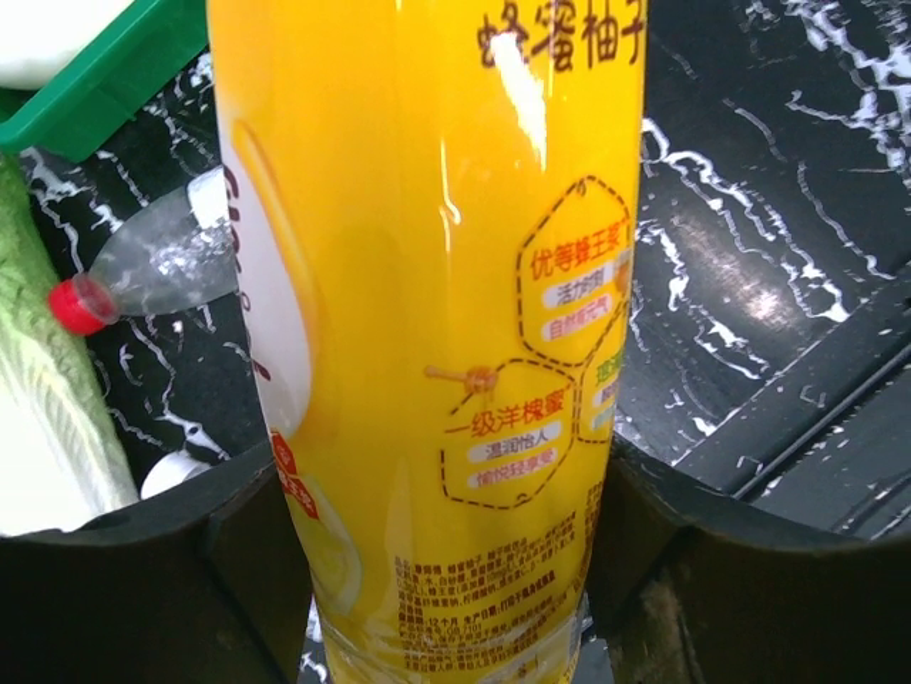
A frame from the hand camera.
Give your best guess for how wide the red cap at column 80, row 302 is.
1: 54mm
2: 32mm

2

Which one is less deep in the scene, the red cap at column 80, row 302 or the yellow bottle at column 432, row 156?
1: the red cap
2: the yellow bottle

2

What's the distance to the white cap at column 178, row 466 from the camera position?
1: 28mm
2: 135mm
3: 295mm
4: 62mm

3

